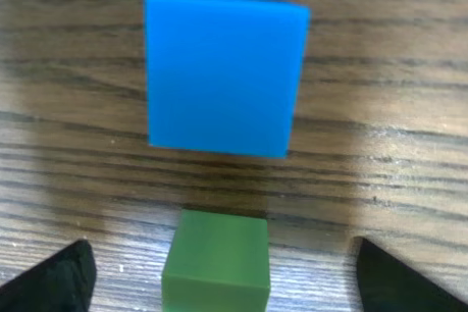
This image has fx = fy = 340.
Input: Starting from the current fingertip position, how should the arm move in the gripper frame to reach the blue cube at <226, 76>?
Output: Right by 0 inches; up by 2 inches; back by 1 inch.
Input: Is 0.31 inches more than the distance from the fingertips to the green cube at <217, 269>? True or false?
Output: False.
